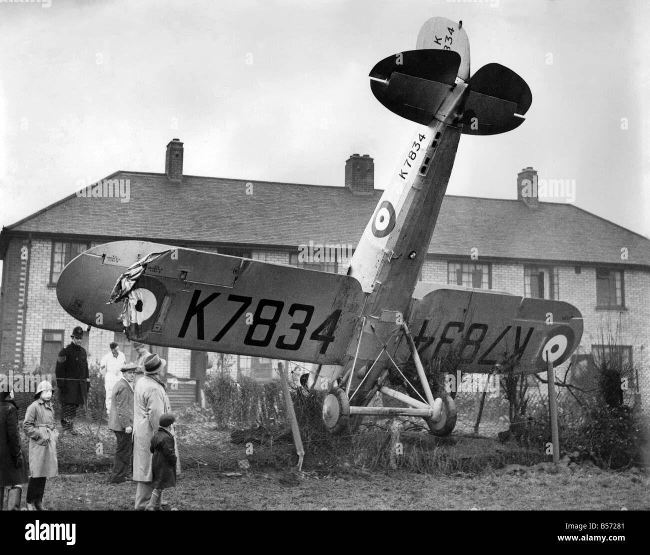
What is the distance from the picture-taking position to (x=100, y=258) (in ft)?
27.2

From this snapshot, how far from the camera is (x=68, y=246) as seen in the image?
1652cm

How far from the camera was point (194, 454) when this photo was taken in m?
8.08

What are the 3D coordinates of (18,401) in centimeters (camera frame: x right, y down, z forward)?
(-362, 147, 820)

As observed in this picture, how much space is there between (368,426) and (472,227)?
35.8 ft

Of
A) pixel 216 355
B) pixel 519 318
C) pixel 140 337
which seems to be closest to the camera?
pixel 140 337

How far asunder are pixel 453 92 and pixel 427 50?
0.61 meters

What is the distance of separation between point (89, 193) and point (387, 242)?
12305 mm

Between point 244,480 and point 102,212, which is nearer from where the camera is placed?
point 244,480

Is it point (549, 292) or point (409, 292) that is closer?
point (409, 292)

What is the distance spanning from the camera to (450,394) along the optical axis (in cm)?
939

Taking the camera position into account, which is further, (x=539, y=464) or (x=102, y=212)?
(x=102, y=212)

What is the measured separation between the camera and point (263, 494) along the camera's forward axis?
23.0 ft

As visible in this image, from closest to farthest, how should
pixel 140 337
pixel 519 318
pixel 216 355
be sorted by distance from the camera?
pixel 140 337
pixel 519 318
pixel 216 355

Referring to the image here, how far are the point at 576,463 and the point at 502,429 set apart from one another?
1563 mm

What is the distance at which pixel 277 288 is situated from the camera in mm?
7551

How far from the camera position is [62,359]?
895 cm

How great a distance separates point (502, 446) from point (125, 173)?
13.4m

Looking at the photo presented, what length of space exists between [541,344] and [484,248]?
8.44 metres

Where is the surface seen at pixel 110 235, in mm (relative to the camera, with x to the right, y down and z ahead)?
(-4985, -969, 16125)

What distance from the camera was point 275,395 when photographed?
355 inches

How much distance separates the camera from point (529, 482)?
773cm

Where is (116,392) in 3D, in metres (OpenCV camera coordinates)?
(-2.18, 1.20, 7.26)
